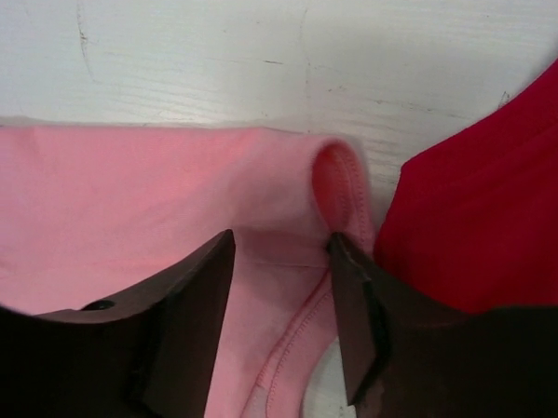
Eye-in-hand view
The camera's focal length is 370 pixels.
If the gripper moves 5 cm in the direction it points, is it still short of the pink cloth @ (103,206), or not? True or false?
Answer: False.
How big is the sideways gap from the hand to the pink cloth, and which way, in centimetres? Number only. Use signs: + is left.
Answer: 9.0
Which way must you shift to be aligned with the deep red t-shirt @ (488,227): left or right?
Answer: right
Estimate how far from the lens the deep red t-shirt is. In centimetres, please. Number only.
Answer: 11.9
